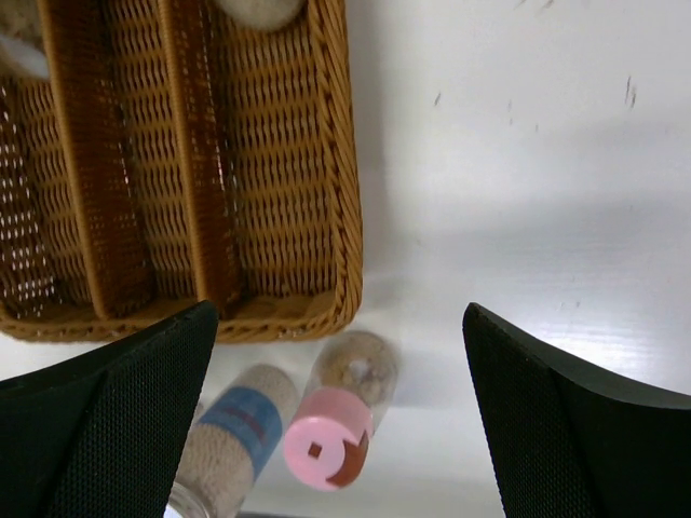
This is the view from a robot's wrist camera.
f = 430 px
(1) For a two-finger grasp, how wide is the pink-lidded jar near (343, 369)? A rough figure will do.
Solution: About 5 cm
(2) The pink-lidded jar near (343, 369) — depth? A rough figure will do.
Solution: About 33 cm
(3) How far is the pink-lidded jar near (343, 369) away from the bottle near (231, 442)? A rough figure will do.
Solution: About 10 cm
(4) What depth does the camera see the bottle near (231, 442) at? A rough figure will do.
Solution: About 26 cm
